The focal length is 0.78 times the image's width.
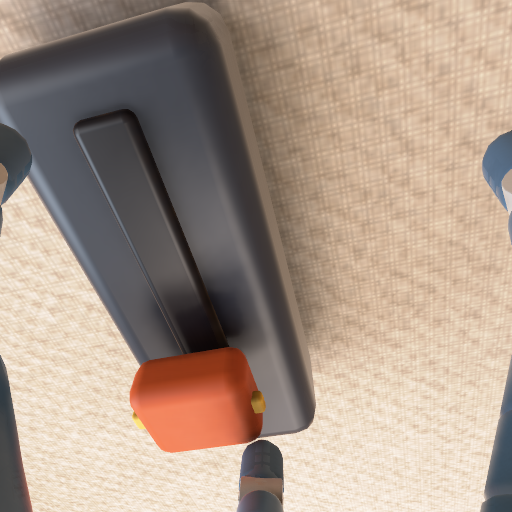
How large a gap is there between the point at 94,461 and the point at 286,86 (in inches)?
15.37

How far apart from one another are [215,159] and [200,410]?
101 millimetres

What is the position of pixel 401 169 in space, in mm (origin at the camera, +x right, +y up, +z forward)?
(81, 48, 226)

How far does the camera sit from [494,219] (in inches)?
9.56

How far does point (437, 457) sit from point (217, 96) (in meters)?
0.396

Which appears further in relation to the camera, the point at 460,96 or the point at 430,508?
the point at 430,508

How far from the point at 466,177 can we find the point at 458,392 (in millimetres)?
195

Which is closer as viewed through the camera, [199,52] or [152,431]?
[199,52]

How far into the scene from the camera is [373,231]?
0.249 meters

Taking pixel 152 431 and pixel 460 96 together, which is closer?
pixel 152 431

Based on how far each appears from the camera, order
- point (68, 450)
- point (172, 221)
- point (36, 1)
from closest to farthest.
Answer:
point (172, 221)
point (36, 1)
point (68, 450)

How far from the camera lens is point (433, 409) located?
0.346 meters

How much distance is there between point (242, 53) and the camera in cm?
19.4

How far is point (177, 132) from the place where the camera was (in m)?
0.146

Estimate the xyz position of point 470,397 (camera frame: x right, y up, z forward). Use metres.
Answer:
(0.178, -0.118, 0.337)

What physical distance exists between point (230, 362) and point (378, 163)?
0.136 meters

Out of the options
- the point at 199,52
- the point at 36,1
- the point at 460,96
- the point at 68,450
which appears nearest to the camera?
the point at 199,52

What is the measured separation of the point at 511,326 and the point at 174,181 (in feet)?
0.874

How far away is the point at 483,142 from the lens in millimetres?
217

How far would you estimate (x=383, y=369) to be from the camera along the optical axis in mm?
319

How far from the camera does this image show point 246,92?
0.204m

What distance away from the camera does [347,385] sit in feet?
1.084

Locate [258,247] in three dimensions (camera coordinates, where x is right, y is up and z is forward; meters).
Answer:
(0.001, 0.004, 0.177)
